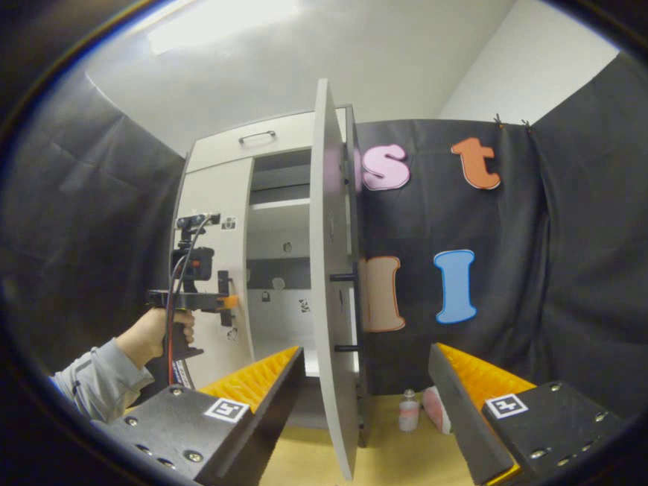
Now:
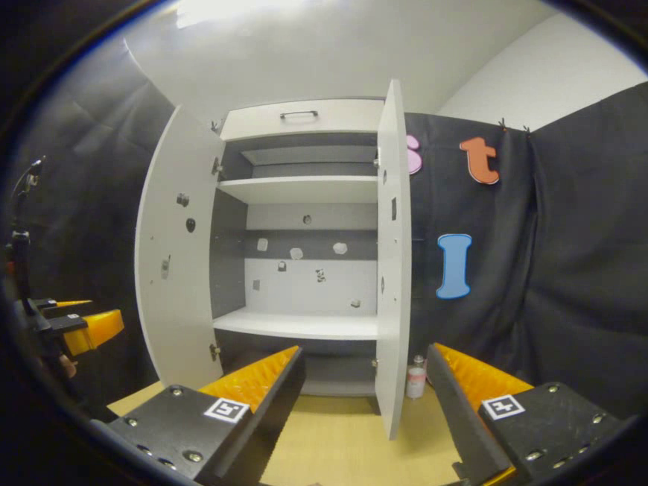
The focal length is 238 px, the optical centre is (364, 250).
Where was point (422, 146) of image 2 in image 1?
[409, 154]
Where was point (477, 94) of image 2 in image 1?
[471, 95]
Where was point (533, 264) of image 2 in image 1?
[549, 275]
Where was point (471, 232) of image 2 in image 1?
[473, 247]
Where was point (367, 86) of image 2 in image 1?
[360, 100]
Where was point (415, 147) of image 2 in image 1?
[401, 157]
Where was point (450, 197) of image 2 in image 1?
[446, 209]
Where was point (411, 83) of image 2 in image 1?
[403, 91]
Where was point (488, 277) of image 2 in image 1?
[497, 295]
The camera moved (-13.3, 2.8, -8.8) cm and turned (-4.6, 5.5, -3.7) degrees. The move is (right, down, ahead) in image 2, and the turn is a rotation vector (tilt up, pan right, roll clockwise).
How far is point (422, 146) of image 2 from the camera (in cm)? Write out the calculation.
Match in image 1: (409, 154)
Lens distortion: too large to triangulate
Estimated depth ~ 95.8 cm
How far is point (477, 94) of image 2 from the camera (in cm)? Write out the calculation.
Match in image 1: (471, 95)
Lens distortion: too large to triangulate
Estimated depth ~ 142.4 cm
